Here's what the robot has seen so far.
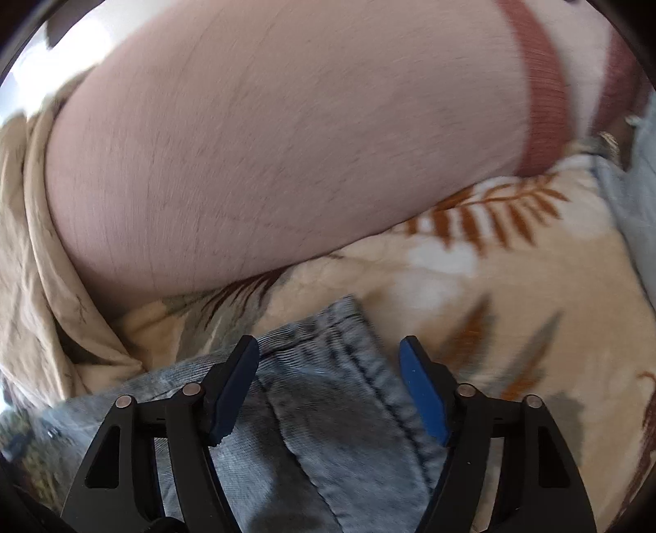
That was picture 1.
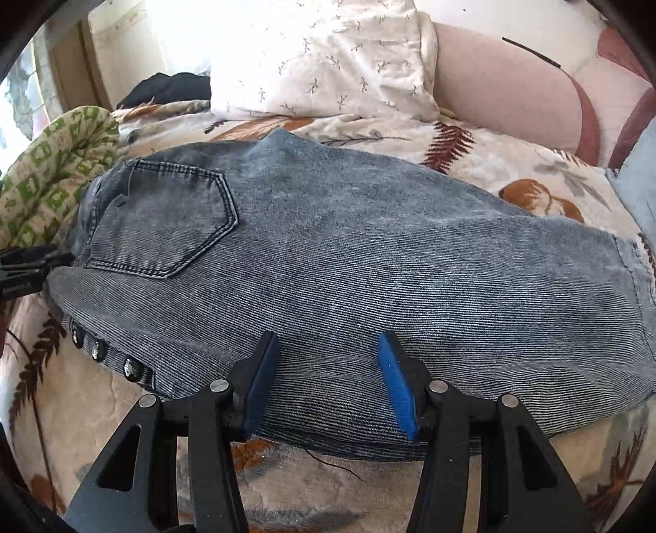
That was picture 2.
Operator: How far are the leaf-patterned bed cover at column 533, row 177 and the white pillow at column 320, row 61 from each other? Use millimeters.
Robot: 307mm.
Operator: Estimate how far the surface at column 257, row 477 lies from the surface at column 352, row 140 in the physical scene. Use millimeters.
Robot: 290mm.
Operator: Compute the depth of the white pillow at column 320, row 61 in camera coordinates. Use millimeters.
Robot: 253mm.
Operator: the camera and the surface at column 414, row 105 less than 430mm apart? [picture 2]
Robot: Yep.
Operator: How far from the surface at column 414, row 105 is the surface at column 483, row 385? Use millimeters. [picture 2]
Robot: 334mm.
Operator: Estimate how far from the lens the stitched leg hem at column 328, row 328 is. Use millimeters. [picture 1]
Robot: 124mm.
